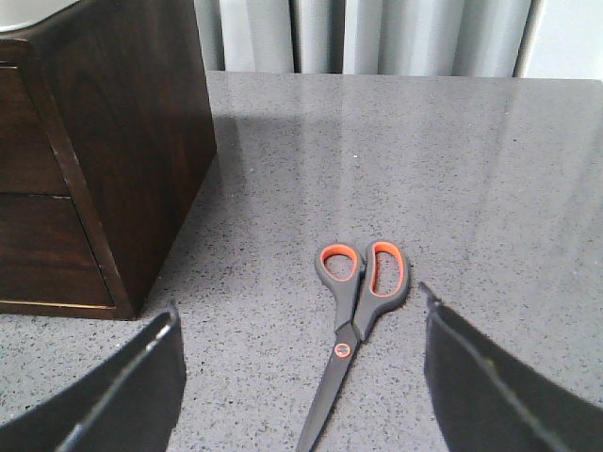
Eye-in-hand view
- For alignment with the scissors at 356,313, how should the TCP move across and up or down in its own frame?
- Shift 40 mm right and 115 mm down.
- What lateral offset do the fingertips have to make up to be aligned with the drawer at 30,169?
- It's 154 mm left.
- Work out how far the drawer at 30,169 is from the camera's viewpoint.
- About 265 mm.
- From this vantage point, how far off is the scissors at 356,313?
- Around 339 mm.
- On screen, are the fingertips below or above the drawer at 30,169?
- In the picture, the fingertips are below the drawer at 30,169.
